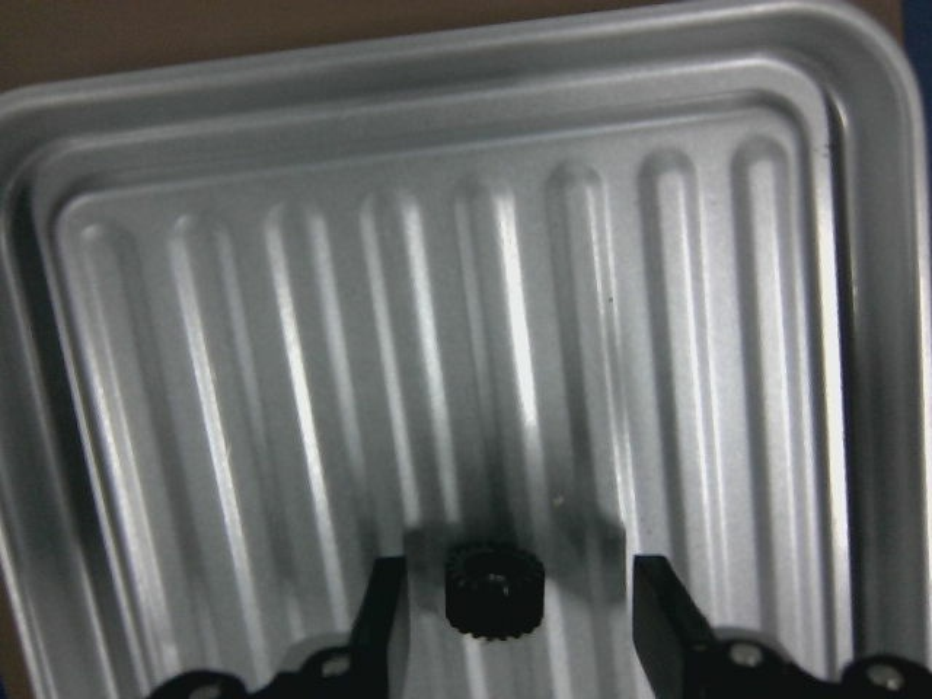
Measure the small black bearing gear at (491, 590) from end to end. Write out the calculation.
Actual size ≈ 2.1 cm
Edge pixels: (446, 590), (543, 590)
Size in pixels = 543 − 446 = 97 px
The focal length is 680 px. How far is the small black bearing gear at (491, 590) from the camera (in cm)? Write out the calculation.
Depth = focal length × actual size ÷ size in pixels = 680 × 2.1 ÷ 97 = 14.7 cm
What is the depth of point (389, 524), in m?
0.156
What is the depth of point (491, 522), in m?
0.157
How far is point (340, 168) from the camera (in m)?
0.144
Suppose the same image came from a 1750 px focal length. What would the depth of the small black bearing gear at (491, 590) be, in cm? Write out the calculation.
Depth = focal length × actual size ÷ size in pixels = 1750 × 2.1 ÷ 97 = 37.9 cm
